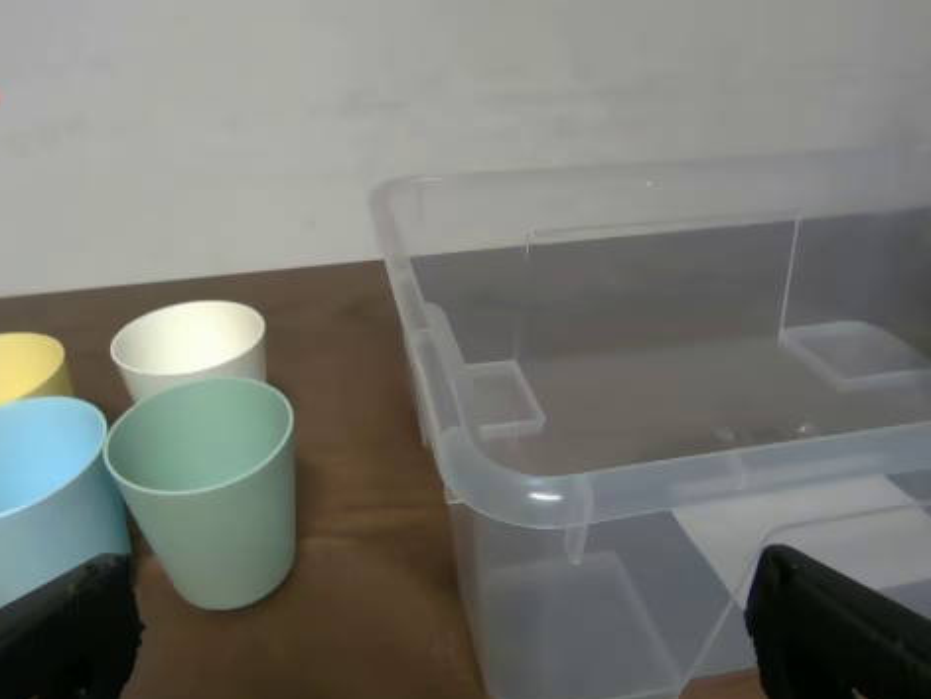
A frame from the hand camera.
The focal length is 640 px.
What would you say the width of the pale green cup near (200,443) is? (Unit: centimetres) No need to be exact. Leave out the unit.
7
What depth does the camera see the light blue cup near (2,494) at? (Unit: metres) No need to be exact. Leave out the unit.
0.29
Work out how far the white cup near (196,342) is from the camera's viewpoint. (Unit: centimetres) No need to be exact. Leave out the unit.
37
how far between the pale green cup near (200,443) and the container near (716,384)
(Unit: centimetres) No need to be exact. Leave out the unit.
32
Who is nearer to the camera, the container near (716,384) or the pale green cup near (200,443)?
pale green cup
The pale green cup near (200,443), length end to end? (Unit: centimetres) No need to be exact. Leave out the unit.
10
